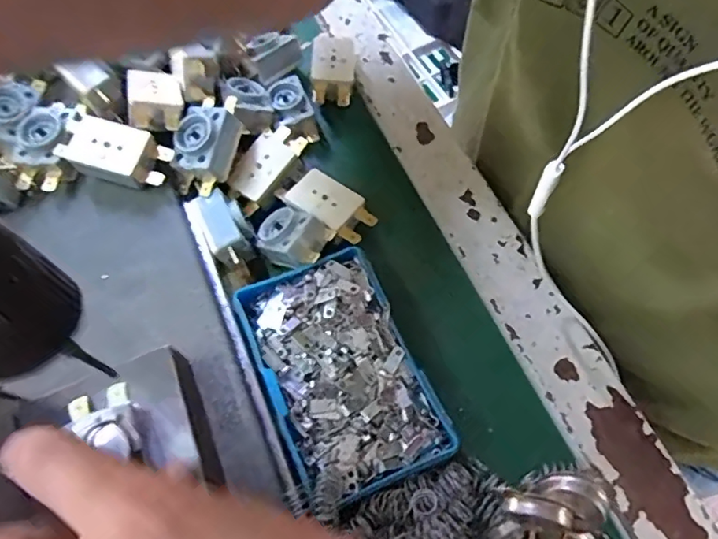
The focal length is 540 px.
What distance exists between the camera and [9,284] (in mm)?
135

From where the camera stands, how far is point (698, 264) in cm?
24.3

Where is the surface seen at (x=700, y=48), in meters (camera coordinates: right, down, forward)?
(0.131, -0.085, 0.204)

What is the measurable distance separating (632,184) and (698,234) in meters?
0.037

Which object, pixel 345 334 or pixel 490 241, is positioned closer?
pixel 345 334

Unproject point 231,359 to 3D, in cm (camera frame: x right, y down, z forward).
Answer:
(-6.1, 4.3, 25.7)

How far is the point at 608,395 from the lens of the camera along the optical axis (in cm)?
26.7

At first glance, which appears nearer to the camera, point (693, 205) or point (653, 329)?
point (693, 205)

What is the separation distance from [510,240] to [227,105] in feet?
0.582

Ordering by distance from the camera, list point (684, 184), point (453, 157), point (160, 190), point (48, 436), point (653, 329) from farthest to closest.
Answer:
1. point (453, 157)
2. point (160, 190)
3. point (653, 329)
4. point (684, 184)
5. point (48, 436)

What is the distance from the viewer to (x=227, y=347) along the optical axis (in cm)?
26.0

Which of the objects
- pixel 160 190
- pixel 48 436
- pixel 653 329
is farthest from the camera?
pixel 160 190

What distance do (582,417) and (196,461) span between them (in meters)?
0.181

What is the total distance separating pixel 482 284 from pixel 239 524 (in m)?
0.198

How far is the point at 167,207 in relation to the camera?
0.293 meters

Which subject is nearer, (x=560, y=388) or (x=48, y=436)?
(x=48, y=436)

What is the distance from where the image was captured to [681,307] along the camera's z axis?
25.3cm

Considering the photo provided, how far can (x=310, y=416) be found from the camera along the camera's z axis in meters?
0.254

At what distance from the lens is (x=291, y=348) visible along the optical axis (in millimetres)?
268

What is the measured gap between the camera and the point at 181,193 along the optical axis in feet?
0.993

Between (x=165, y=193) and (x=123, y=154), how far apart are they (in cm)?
2.8

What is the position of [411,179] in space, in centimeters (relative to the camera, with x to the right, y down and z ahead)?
(3.2, -5.5, 32.9)

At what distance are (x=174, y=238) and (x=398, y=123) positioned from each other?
15.7 cm
